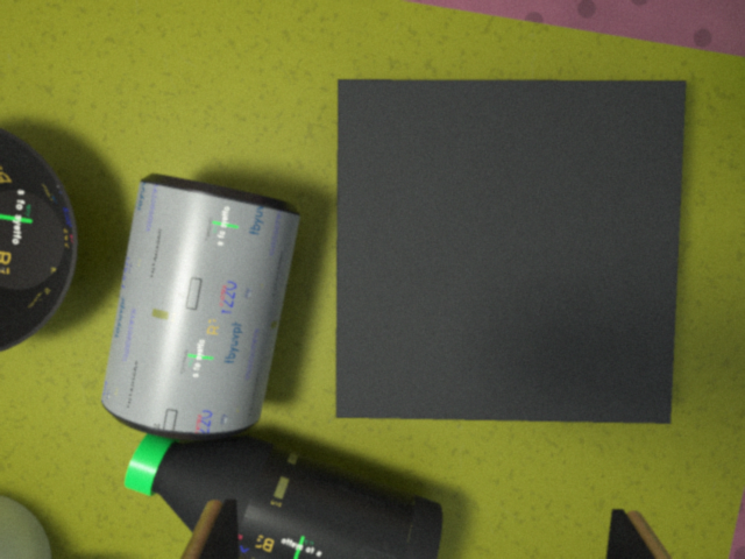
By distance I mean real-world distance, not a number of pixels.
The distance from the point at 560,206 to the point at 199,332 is 17.5 centimetres.
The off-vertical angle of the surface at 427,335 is 90°.
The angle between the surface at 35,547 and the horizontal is 79°.
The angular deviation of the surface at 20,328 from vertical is 33°.
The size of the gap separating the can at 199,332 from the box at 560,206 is 1.8 centimetres.
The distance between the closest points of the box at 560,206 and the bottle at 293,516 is 2.6 centimetres.
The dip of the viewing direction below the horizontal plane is 86°.
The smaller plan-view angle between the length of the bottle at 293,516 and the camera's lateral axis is 19°.
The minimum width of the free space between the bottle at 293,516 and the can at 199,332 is 1.0 centimetres.
